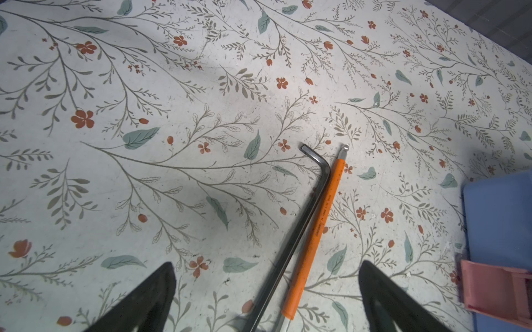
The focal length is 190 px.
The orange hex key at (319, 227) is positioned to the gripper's right.
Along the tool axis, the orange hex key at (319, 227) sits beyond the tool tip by 81 mm.
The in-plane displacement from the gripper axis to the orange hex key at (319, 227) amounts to 55 mm right and 49 mm down.
